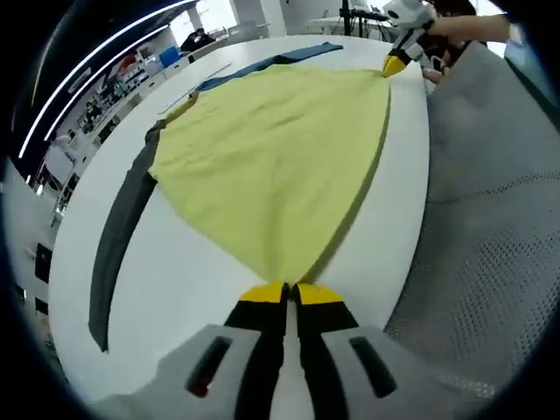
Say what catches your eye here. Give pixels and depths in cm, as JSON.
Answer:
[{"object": "garment", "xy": [271, 166], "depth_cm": 17.5}]

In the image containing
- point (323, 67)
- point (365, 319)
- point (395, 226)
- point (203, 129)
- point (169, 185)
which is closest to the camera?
point (365, 319)

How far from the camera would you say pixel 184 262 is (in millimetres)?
148

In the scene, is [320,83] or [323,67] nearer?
[320,83]

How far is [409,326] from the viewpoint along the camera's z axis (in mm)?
89

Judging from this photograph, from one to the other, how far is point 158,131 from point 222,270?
31.8 centimetres

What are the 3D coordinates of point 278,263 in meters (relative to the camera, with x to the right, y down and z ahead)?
(-0.007, 0.043, 0.132)

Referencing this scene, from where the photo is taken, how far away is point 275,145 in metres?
0.189

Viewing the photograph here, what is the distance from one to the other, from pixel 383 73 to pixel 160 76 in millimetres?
2393

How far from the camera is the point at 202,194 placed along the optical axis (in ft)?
0.580

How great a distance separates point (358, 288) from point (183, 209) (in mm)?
181

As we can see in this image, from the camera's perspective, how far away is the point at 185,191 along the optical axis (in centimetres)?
18.4

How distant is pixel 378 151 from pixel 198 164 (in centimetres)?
20.3

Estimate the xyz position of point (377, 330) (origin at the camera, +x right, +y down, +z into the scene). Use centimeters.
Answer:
(3.7, 5.2, 5.7)

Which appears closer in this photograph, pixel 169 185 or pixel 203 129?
pixel 169 185

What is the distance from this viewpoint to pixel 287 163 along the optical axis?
174 millimetres

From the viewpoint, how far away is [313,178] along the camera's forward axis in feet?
0.528

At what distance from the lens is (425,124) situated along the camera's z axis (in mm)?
176
